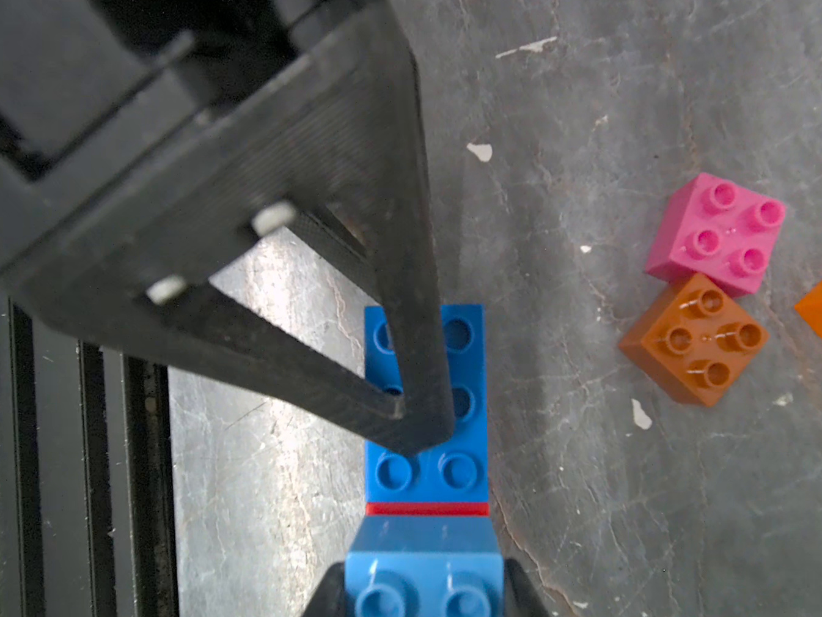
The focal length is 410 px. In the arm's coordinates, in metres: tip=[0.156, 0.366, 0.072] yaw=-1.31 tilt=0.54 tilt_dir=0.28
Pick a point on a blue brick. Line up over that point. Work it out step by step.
Blue brick: pixel (423, 567)
Spot straight below the gripper: (424, 582)
Gap right in the image ≈ 0.000 m
Gap up in the image ≈ 0.009 m
Image right, in the arm's axes = (cos(yaw), sin(yaw)) = (cos(-1.31), sin(-1.31)) = (0.258, -0.966)
Image up, in the arm's axes = (-sin(yaw), cos(yaw)) = (0.966, 0.258)
Move = gap right * image right + gap up * image up = 0.000 * (0.258, -0.966) + 0.009 * (0.966, 0.258) = (0.009, 0.002) m
New position = tip + move = (0.156, 0.366) + (0.009, 0.002) = (0.165, 0.368) m
Length of the move = sqrt(0.009^2 + 0.002^2) = 0.009 m
Lined up before the move (within 0.02 m)? 0.009 < 0.02, so yes
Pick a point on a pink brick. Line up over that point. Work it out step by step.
Pink brick: pixel (720, 225)
Spot straight below the gripper: (424, 582)
Gap right in the image ≈ 0.103 m
Gap up in the image ≈ 0.095 m
Image right, in the arm's axes = (cos(yaw), sin(yaw)) = (cos(-1.31), sin(-1.31)) = (0.258, -0.966)
Image up, in the arm's axes = (-sin(yaw), cos(yaw)) = (0.966, 0.258)
Move = gap right * image right + gap up * image up = 0.103 * (0.258, -0.966) + 0.095 * (0.966, 0.258) = (0.118, -0.075) m
New position = tip + move = (0.156, 0.366) + (0.118, -0.075) = (0.274, 0.291) m
Length of the move = sqrt(0.118^2 + (-0.075)^2) = 0.140 m
Lined up before the move (within 0.02 m)? 0.140 >= 0.02, so no
